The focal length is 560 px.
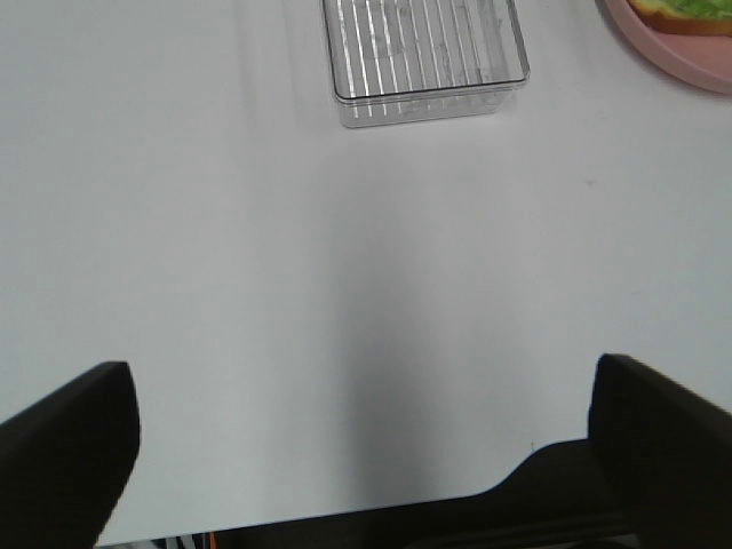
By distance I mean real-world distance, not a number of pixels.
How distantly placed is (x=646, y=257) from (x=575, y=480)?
15.9 cm

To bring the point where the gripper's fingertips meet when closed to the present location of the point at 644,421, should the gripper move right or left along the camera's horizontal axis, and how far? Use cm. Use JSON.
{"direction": "right", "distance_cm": 5.0}

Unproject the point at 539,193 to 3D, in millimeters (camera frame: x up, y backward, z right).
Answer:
(40, -406, 126)

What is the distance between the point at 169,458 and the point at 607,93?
0.398 metres

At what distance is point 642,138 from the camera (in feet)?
1.379

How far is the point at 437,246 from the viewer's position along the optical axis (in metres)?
0.392

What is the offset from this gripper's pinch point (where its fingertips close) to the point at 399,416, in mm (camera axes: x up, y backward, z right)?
(-75, -240, 23)

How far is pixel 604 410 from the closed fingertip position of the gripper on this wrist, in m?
0.049

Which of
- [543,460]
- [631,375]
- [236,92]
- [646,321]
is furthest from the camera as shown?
[236,92]

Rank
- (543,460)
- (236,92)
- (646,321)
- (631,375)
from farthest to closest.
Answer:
(236,92) > (646,321) > (543,460) > (631,375)

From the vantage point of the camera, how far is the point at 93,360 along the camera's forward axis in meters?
0.362

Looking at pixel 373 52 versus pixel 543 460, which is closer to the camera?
pixel 543 460

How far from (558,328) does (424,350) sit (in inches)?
3.62

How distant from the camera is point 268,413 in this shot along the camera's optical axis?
0.358 m

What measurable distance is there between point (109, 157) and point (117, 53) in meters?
0.082

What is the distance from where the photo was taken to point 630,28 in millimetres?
422

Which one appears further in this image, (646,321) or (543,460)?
(646,321)

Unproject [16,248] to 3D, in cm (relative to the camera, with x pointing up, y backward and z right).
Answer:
(0.1, -37.8, -23.0)

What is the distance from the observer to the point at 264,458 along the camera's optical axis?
350mm

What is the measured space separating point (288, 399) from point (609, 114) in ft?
1.015

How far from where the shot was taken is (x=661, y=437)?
0.097m

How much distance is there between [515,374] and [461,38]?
0.253 m

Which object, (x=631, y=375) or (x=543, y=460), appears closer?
(x=631, y=375)

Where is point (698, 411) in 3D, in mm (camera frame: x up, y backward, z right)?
(-26, -92, 54)

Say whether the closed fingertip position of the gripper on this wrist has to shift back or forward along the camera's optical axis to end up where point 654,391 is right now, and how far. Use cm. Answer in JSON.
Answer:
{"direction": "back", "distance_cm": 2.1}

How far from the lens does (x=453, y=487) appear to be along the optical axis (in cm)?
35.1

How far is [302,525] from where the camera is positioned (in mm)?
344
